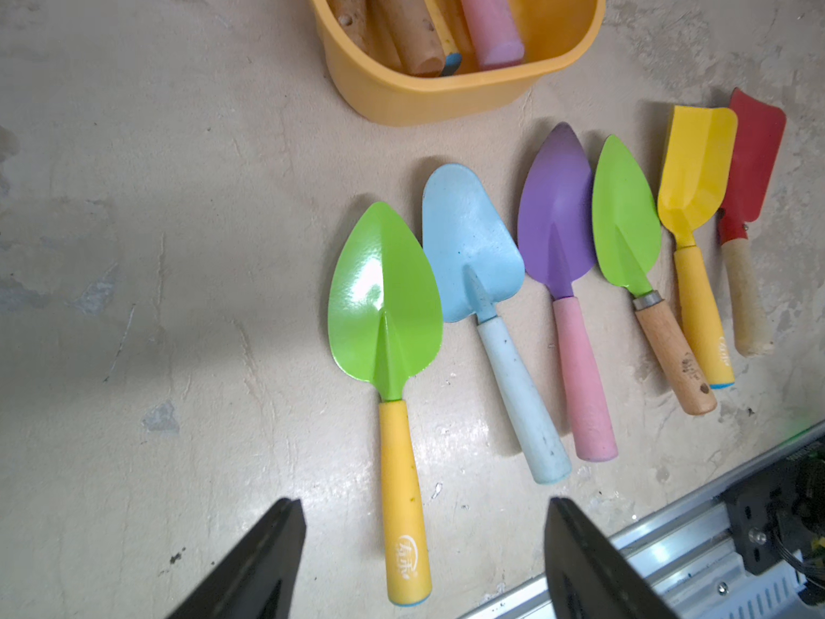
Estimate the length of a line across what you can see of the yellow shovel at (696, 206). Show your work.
Actual size ≈ 17.4 cm
Edges: (695, 354), (697, 107)
Size in the image = √((697 - 695)² + (354 - 107)²) = 247 px
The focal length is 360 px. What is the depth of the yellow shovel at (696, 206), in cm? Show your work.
Depth = focal length · actual size / size in the image = 360 · 17.4 / 247 = 25.4 cm
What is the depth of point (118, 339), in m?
0.19
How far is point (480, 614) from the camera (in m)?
0.24
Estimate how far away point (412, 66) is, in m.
0.19
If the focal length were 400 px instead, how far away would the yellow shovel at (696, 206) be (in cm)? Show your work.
Depth = focal length · actual size / size in the image = 400 · 17.4 / 247 = 28.2 cm
